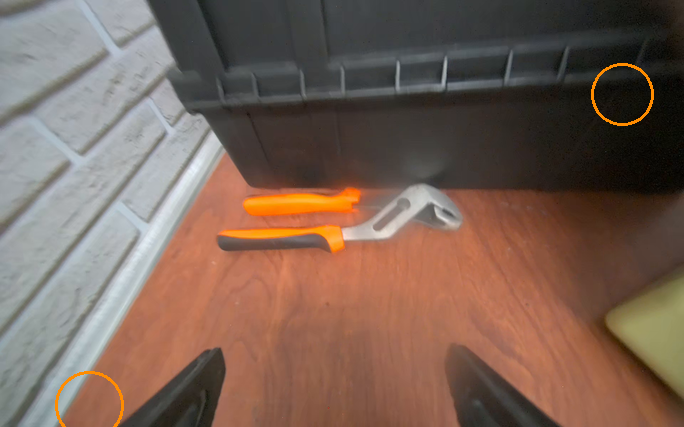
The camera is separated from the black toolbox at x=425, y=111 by 163 millimetres.
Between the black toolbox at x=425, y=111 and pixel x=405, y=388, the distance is 168 millimetres.
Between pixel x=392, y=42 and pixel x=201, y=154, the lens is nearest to pixel x=392, y=42.
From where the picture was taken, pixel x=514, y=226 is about 200 millimetres away.
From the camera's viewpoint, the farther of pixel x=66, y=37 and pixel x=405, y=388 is pixel x=66, y=37.
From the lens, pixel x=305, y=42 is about 144 millimetres away.
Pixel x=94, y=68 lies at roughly 251 millimetres from the camera.
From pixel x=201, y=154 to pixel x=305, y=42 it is 298 millimetres.
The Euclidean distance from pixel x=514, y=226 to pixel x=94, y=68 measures 435 millimetres.
